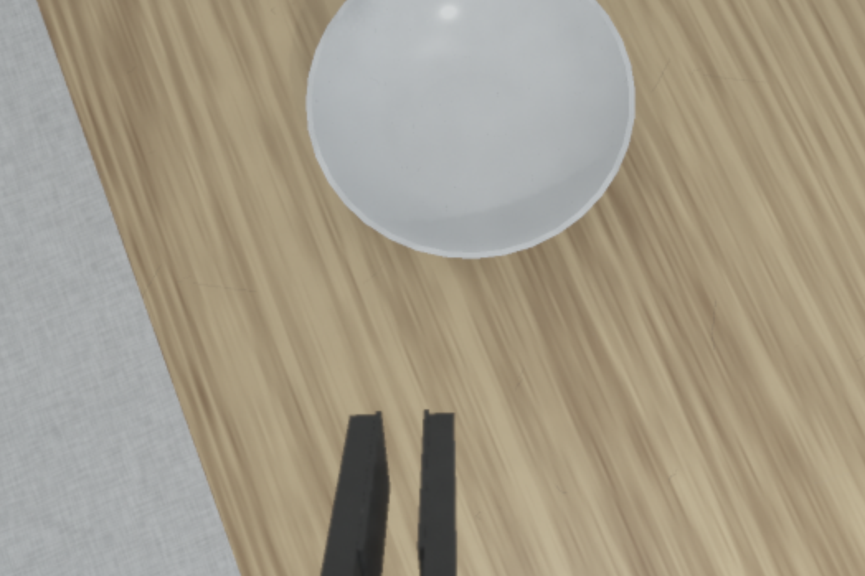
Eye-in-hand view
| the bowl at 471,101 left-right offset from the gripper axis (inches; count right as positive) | 0.8 |
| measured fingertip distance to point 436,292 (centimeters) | 24.3 |
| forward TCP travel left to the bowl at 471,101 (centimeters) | 29.3 |
